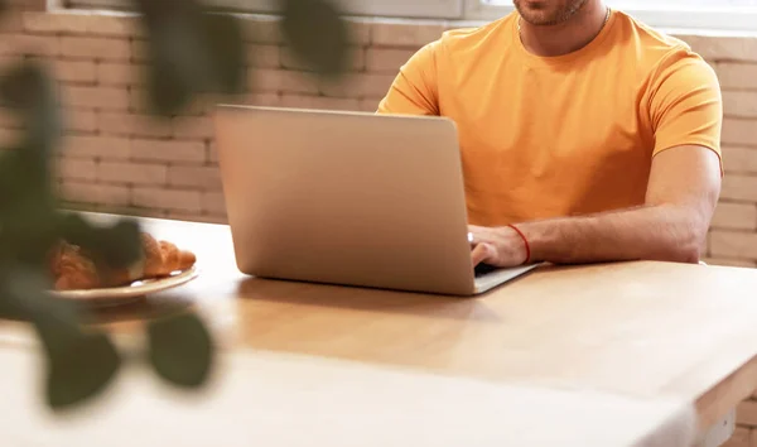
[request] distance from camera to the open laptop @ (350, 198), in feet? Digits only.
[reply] 7.3
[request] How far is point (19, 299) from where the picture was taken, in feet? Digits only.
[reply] 2.5
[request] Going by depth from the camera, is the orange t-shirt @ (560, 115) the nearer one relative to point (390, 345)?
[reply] No
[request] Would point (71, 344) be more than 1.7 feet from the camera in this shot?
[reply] Yes
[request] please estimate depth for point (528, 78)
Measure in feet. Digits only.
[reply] 10.0
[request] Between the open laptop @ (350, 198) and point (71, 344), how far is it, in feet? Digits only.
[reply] 4.9
